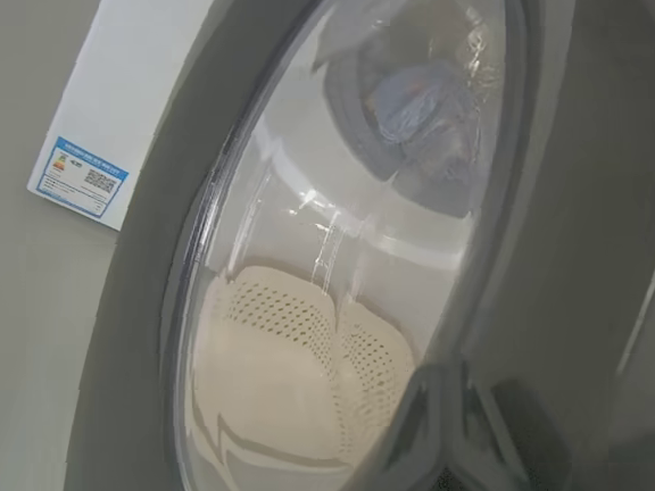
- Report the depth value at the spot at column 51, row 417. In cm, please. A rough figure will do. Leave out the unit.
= 64
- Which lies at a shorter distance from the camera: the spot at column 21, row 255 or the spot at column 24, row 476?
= spot at column 24, row 476
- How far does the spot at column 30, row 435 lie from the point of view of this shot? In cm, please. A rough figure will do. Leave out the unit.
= 62
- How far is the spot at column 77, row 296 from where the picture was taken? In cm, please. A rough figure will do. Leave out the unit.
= 72
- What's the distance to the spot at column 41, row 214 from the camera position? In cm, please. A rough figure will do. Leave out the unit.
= 71
